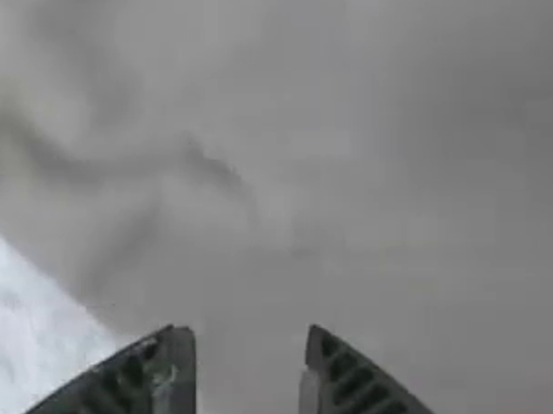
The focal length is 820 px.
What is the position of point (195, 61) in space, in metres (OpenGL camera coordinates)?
(-0.018, 0.032, -0.181)

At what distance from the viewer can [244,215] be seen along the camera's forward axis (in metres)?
0.20

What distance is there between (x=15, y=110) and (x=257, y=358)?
0.09 metres

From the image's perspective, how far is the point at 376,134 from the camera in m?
0.19

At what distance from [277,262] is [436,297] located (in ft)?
0.13

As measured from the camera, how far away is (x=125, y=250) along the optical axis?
200 millimetres

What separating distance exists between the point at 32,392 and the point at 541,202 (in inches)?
5.47

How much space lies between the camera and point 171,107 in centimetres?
18.5

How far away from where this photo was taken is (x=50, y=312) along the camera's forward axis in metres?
0.21

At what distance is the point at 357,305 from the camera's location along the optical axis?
0.678ft

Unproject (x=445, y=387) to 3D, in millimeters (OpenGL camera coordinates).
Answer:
(44, -47, -218)

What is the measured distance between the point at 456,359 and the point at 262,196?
0.222ft

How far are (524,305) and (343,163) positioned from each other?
59 mm

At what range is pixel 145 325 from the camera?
0.688 feet

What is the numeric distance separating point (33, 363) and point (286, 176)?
0.09 meters

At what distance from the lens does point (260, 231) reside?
0.650 ft

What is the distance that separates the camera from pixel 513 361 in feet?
0.70

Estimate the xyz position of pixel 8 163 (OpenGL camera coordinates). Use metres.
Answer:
(-0.062, 0.010, -0.191)
